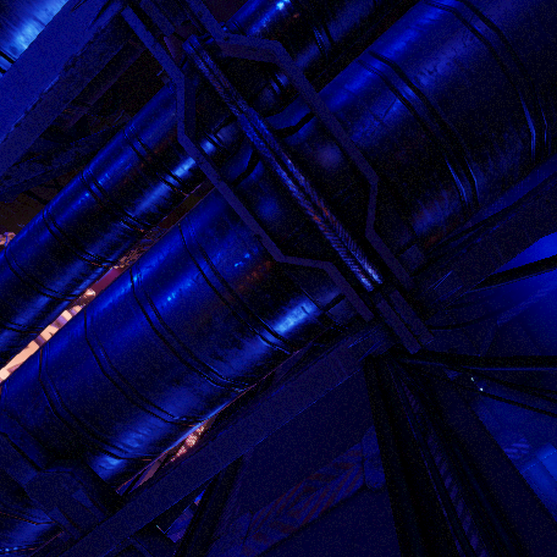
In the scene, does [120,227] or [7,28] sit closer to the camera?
[7,28]

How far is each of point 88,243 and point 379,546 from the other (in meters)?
3.37

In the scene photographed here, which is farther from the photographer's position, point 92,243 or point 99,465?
point 92,243

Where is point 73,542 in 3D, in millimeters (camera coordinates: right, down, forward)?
(-1398, 1827, 2648)

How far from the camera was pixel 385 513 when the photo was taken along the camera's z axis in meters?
3.00

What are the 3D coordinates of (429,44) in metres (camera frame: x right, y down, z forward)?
(0.85, -1.29, 2.27)

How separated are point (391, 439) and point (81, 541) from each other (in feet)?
8.27

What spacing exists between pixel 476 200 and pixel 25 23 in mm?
3020

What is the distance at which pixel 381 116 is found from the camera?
7.53ft

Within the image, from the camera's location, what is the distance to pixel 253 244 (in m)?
2.46

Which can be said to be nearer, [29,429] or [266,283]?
[266,283]

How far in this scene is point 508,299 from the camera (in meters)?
13.4

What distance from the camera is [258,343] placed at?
2.65 metres

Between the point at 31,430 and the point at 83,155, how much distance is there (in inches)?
85.7

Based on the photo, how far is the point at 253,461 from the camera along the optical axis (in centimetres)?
613

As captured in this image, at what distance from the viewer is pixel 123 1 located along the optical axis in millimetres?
2118

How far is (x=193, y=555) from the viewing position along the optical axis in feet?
15.0

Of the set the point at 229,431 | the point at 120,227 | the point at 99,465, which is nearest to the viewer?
the point at 229,431

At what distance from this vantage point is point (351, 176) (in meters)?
2.26

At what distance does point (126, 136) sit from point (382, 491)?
365cm

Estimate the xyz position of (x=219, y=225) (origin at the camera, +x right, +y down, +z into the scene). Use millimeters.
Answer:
(-360, -321, 2584)

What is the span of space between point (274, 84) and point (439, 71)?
1.33 m

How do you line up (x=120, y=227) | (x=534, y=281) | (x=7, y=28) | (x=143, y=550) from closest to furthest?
(x=143, y=550) < (x=7, y=28) < (x=120, y=227) < (x=534, y=281)
